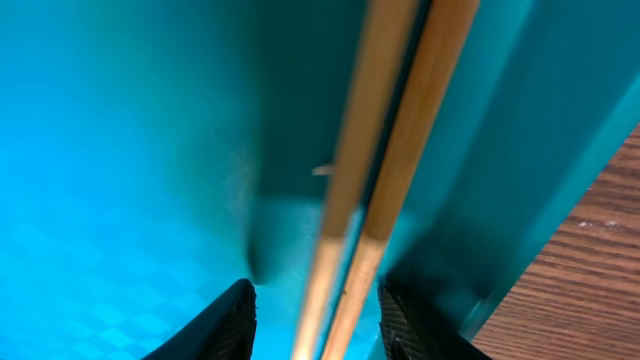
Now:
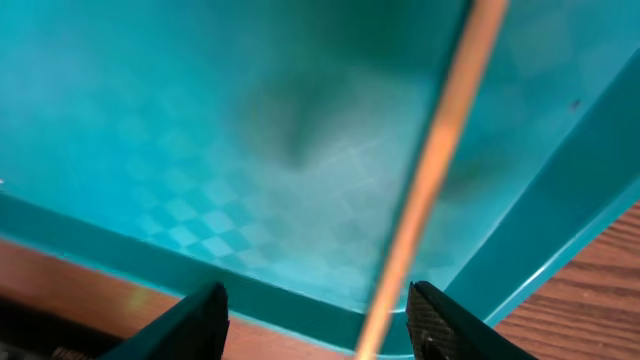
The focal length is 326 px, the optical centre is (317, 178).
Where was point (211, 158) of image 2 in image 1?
[101, 315]
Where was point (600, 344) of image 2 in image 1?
out of view
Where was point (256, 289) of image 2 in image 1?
out of view
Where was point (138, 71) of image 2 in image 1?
[15, 254]
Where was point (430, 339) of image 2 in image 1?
on the gripper
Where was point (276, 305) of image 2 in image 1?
out of view
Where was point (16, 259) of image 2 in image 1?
out of view
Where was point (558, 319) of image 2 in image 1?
out of view
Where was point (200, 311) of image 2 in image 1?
on the gripper
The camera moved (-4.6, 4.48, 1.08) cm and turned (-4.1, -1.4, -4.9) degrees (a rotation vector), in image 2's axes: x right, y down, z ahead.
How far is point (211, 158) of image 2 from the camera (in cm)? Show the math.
Same point in image 1: (101, 315)
Lens distortion: small
Corrected for the turn = (101, 315) rotated by (4.1, 1.4, 4.9) degrees = (108, 269)
Parallax in y = 269 − 158 = 111 px
Pixels from centre = 269 − 178 = 91 px
Depth = (focal length × move down − pixels from centre × move ahead) ÷ parallax = (326 × 4.48 − 91 × 1.08) ÷ 111 = (1460.48 − 98.28) ÷ 111 = 1362.2 ÷ 111 = 12.3 cm
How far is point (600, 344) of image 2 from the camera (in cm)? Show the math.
Same point in image 1: out of view, so can't triangulate
Depth by eye ≈ 13.8 cm
